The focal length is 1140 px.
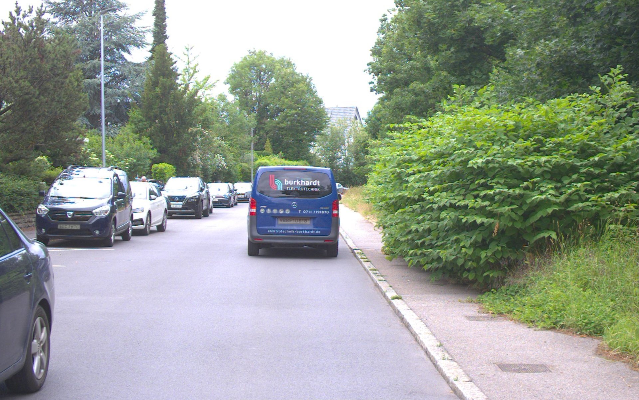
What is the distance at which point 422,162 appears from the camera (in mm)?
17334

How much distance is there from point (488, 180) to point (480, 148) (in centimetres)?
43

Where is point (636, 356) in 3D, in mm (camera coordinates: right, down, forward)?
(2624, 1306, 9384)

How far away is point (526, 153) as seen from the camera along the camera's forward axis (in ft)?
47.3

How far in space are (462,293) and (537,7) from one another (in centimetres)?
983

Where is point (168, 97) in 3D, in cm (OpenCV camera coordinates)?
(-901, -591, 6903)

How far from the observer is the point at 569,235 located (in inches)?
539

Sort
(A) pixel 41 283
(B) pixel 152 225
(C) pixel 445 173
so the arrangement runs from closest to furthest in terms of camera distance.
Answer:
(A) pixel 41 283
(C) pixel 445 173
(B) pixel 152 225

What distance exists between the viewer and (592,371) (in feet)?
29.7

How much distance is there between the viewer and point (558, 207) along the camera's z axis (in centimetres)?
1341

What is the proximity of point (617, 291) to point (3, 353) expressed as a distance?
271 inches

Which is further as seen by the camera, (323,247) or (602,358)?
(323,247)

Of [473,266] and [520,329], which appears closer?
[520,329]

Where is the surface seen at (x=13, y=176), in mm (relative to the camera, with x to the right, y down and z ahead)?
(-7599, -490, 28515)

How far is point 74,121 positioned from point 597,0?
21088 mm

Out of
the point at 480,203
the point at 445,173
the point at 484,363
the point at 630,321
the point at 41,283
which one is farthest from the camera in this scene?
the point at 445,173

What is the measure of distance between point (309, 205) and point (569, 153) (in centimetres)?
862

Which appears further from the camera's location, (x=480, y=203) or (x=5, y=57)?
(x=5, y=57)

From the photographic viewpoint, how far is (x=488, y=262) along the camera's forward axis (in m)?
14.2

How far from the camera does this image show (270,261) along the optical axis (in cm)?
2213

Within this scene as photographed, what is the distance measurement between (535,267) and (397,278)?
181 inches

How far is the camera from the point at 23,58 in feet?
96.9

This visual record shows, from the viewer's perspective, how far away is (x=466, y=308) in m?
13.5
